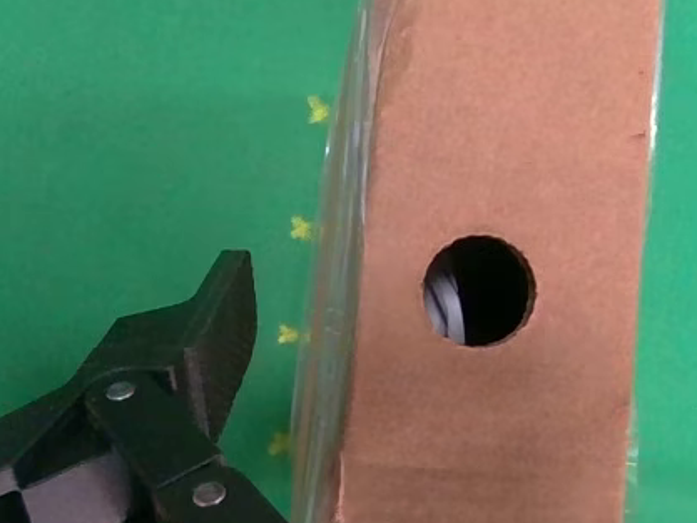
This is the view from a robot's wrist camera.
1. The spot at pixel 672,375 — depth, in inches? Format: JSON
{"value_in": 14.7}
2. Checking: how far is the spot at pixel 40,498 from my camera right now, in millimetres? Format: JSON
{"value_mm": 99}
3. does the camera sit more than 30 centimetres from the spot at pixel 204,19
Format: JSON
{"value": true}
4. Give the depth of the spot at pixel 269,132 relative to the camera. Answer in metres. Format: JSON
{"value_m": 0.378}
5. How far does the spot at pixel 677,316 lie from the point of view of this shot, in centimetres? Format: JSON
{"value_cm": 37.5}
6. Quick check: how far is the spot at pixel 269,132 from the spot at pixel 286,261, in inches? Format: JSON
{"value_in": 2.6}
